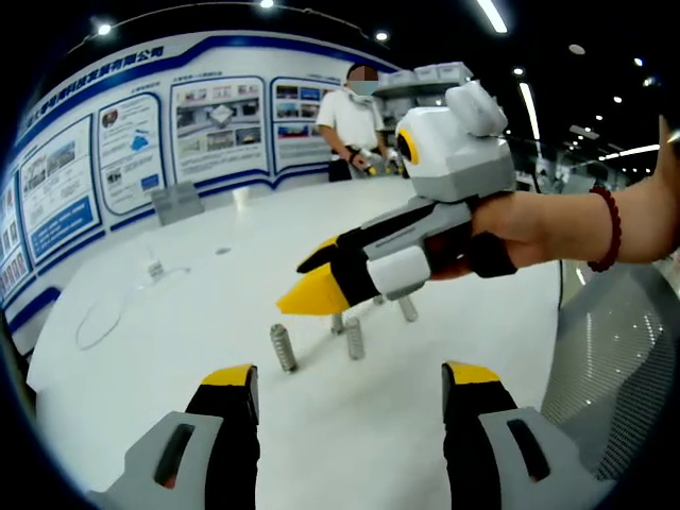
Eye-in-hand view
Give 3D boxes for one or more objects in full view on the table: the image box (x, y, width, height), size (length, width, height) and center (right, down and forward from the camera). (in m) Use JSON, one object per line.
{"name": "metal spring", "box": [270, 324, 28, 49], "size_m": [0.015, 0.006, 0.056], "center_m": [-0.051, 0.087, 0.187]}

